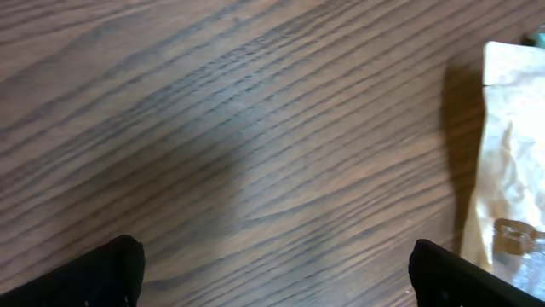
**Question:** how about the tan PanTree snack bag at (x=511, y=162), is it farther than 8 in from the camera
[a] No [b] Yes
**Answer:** [a] No

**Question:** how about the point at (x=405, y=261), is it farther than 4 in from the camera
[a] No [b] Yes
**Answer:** [b] Yes

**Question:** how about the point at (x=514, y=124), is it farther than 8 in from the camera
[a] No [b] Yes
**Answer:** [a] No

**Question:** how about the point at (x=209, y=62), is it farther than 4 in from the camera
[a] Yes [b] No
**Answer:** [a] Yes

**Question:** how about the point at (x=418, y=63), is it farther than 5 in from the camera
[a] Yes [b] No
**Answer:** [a] Yes

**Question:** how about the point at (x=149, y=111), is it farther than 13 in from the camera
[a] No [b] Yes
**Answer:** [a] No

